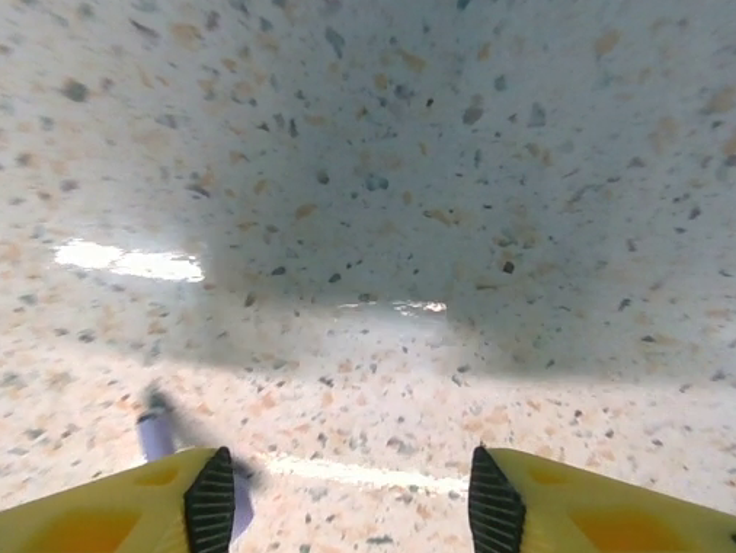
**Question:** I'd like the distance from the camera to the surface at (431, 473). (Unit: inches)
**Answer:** Its depth is about 4.7 in.

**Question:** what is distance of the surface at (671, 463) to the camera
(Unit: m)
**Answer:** About 0.117 m.

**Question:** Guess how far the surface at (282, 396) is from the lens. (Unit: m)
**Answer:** That's 0.112 m.

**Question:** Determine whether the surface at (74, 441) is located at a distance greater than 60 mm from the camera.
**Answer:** yes

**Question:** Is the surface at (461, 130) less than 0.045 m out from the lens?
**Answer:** no

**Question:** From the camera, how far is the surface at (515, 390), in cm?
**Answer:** Depth: 11.0 cm.

